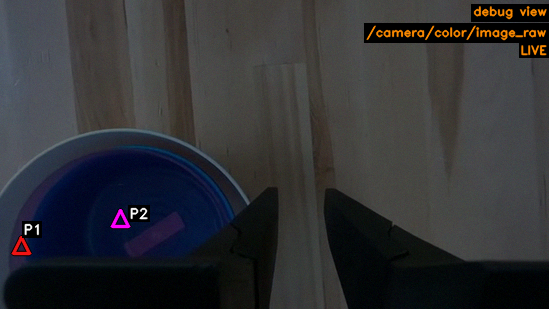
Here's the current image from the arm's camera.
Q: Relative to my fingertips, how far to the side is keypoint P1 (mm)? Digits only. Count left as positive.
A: 164
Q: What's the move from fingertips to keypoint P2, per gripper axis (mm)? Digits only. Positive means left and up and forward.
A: [121, -52, 71]
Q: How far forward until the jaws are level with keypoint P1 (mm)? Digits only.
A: 40
